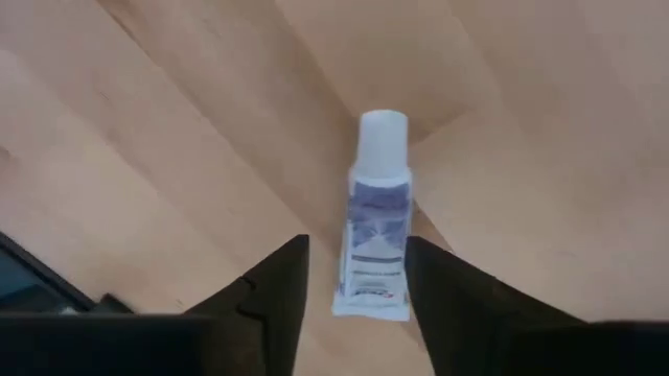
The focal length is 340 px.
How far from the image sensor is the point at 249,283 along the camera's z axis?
7.1cm

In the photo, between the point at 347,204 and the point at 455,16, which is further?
the point at 347,204

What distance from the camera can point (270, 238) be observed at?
15.7 cm

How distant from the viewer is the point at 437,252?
0.091 metres

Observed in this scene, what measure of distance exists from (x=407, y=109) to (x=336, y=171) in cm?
3.6

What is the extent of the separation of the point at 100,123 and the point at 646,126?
202 mm

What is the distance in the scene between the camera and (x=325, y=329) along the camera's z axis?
180 mm

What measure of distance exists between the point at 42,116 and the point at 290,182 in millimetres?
113

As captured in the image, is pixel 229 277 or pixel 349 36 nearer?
pixel 349 36

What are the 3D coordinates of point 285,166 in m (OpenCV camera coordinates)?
(-0.018, -0.009, 0.137)

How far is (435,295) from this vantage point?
3.24 inches

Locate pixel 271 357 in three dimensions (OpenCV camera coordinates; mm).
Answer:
(-11, 32, 63)

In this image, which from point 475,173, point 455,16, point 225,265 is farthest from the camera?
point 225,265

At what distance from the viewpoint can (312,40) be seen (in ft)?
0.369

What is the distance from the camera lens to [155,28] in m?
0.120

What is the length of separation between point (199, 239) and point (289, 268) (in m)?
0.103

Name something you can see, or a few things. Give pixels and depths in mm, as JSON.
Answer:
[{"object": "blue-marked label", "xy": [375, 238], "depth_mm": 134}]

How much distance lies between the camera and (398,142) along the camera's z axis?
0.118 meters
